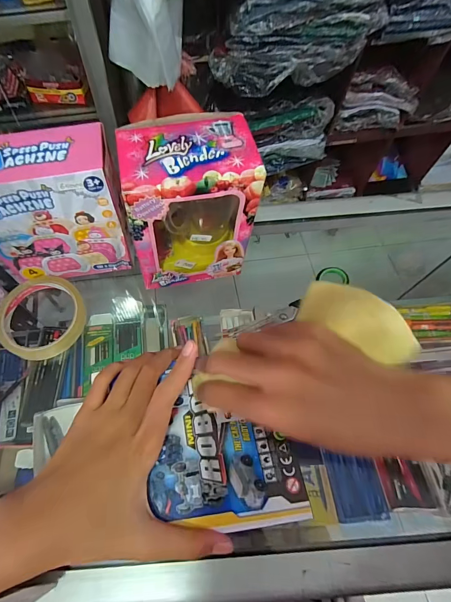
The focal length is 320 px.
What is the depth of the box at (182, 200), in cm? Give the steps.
Endpoints: (188, 113), (188, 283)
Real size ≈ 16.3 cm
Apparent size = 283 - 113 = 170 px
Distance = focal length × real size / apparent size = 320 × 16.3 / 170 = 30.7 cm
